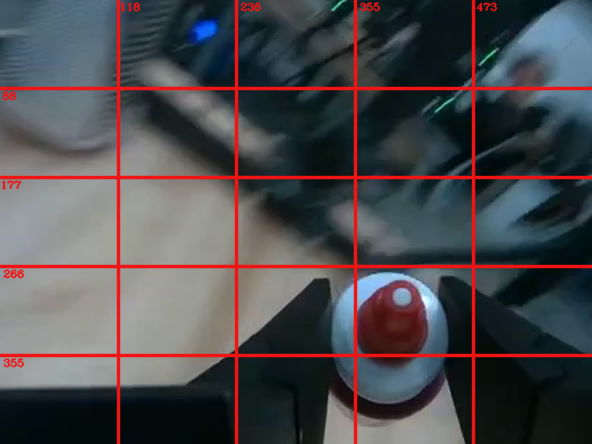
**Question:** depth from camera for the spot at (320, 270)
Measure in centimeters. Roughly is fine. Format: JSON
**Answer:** {"value_cm": 60}

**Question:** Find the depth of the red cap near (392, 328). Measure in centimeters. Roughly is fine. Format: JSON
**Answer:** {"value_cm": 9}

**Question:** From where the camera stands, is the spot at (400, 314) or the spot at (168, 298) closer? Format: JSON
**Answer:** {"value": "spot at (400, 314)"}

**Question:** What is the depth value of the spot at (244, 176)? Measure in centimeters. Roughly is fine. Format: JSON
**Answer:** {"value_cm": 63}

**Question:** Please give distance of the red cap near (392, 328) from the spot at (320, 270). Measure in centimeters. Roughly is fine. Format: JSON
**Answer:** {"value_cm": 52}

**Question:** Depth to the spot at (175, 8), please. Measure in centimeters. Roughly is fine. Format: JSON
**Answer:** {"value_cm": 44}

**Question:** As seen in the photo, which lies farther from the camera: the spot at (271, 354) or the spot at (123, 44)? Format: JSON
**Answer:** {"value": "spot at (123, 44)"}

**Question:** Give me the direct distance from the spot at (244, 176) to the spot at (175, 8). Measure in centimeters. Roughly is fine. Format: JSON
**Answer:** {"value_cm": 24}

